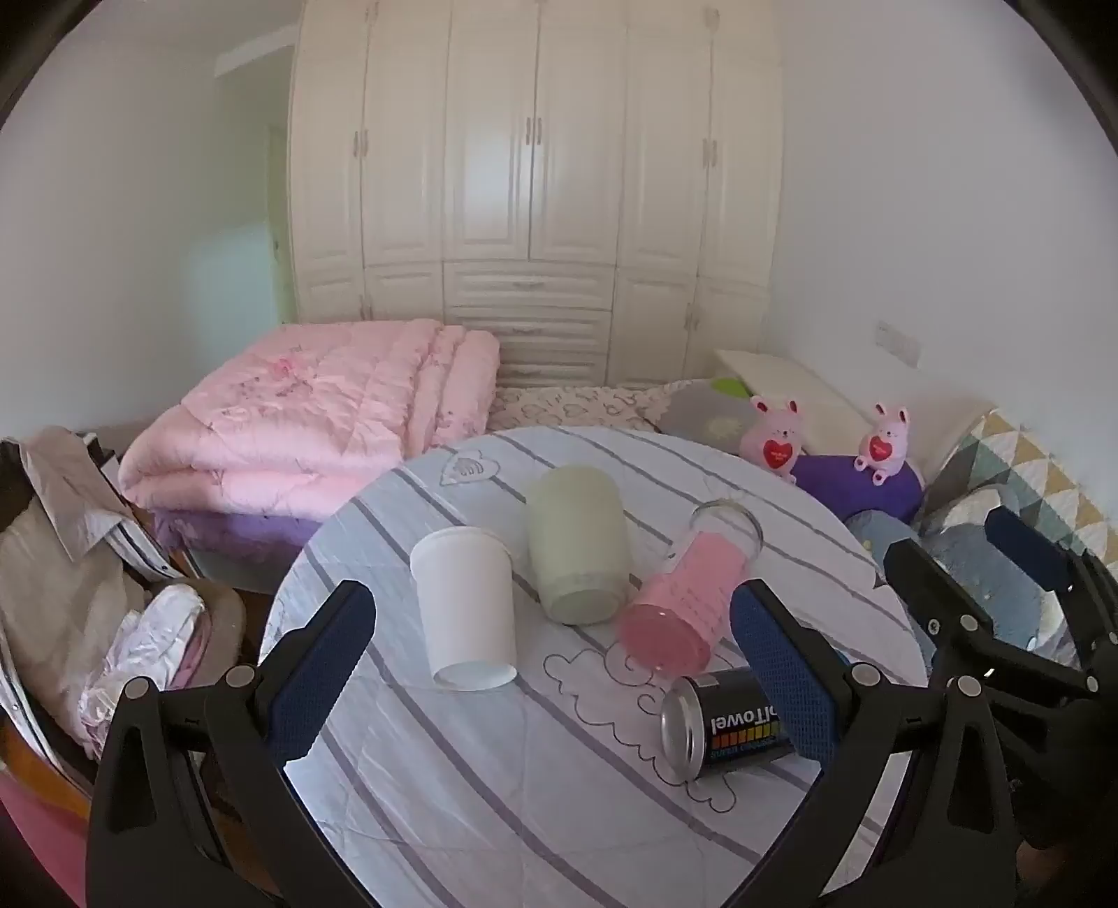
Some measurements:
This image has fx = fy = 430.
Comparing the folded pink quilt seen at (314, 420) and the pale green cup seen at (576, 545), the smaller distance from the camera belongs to the pale green cup.
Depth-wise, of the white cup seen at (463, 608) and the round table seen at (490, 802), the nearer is the round table.
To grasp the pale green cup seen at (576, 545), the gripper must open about seven centimetres.
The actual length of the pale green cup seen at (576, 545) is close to twelve centimetres.
